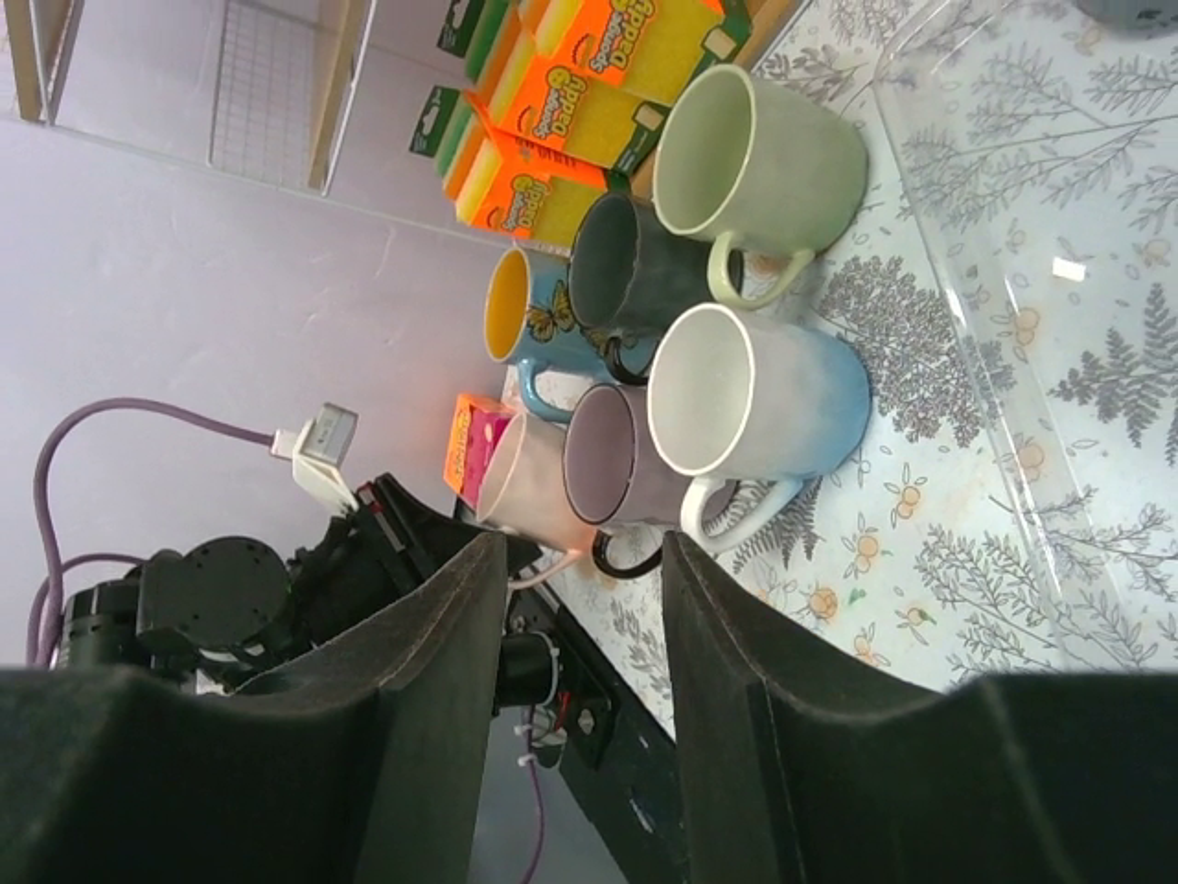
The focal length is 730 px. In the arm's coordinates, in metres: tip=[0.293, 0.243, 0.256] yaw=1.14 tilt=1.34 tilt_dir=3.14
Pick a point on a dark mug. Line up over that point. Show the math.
Dark mug: pixel (635, 275)
Going straight down, the gripper lands at: (1153, 571)
Offset right in the picture ≈ -0.205 m
Offset up in the picture ≈ 0.181 m
Picture right, in the arm's axes = (cos(yaw), sin(yaw)) = (cos(1.14), sin(1.14)) = (0.418, 0.909)
Picture up, in the arm's axes = (-sin(yaw), cos(yaw)) = (-0.909, 0.418)
Move = offset right × picture right + offset up × picture up = -0.205 × (0.418, 0.909) + 0.181 × (-0.909, 0.418) = (-0.250, -0.111) m
Target = tip + move = (0.293, 0.243) + (-0.250, -0.111) = (0.043, 0.132) m
Length of the move = √((-0.250)² + (-0.111)²) = 0.274 m
Already lined up (within 0.02 m)? 0.274 ≥ 0.02, so no
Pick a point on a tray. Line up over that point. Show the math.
Tray: pixel (1037, 146)
Going straight down, the gripper lands at: (1153, 571)
Offset right in the picture ≈ -0.015 m
Offset up in the picture ≈ 0.184 m
Picture right, in the arm's axes = (cos(yaw), sin(yaw)) = (cos(1.14), sin(1.14)) = (0.418, 0.909)
Picture up, in the arm's axes = (-sin(yaw), cos(yaw)) = (-0.909, 0.418)
Move = offset right × picture right + offset up × picture up = -0.015 × (0.418, 0.909) + 0.184 × (-0.909, 0.418) = (-0.174, 0.063) m
Target = tip + move = (0.293, 0.243) + (-0.174, 0.063) = (0.119, 0.306) m
Length of the move = √((-0.174)² + 0.063²) = 0.185 m
Already lined up (within 0.02 m)? 0.185 ≥ 0.02, so no
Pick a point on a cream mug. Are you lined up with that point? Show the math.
Cream mug: pixel (759, 166)
Going straight down, the gripper lands at: (1153, 571)
Offset right in the picture ≈ -0.104 m
Offset up in the picture ≈ 0.198 m
Picture right, in the arm's axes = (cos(yaw), sin(yaw)) = (cos(1.14), sin(1.14)) = (0.418, 0.909)
Picture up, in the arm's axes = (-sin(yaw), cos(yaw)) = (-0.909, 0.418)
Move = offset right × picture right + offset up × picture up = -0.104 × (0.418, 0.909) + 0.198 × (-0.909, 0.418) = (-0.223, -0.012) m
Target = tip + move = (0.293, 0.243) + (-0.223, -0.012) = (0.070, 0.231) m
Length of the move = √((-0.223)² + (-0.012)²) = 0.223 m
Lined up (within 0.02 m)? 0.223 ≥ 0.02, so no
